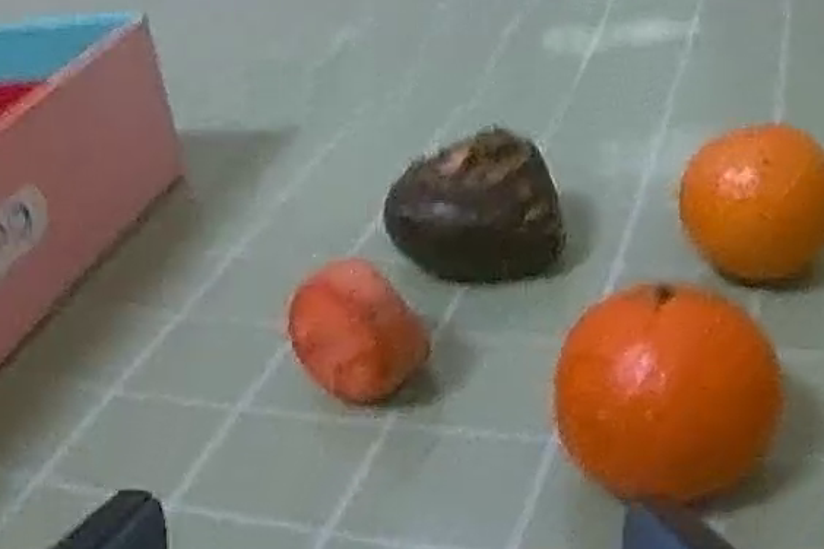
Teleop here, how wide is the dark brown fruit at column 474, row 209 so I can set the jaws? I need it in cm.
4.1 centimetres
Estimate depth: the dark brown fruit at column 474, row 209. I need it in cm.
26.4 centimetres
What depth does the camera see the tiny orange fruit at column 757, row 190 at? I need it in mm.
232 millimetres
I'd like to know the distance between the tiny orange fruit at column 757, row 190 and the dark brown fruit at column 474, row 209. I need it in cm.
6.9 centimetres
